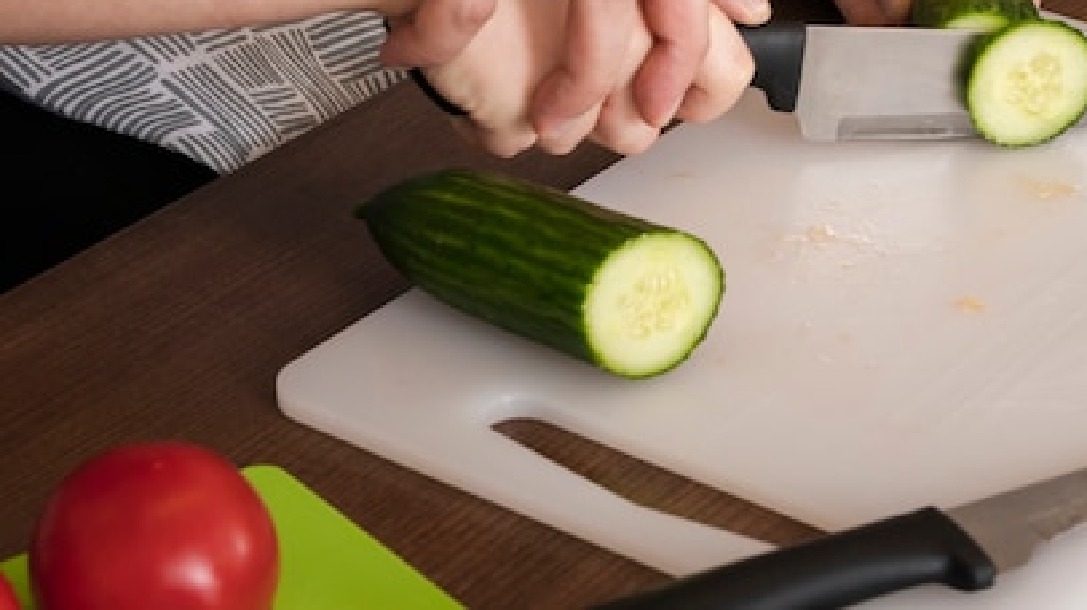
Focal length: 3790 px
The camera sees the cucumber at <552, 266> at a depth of 1.33 m.
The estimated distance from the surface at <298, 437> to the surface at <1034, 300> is 0.27 m.
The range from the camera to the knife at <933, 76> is 1.48 m.
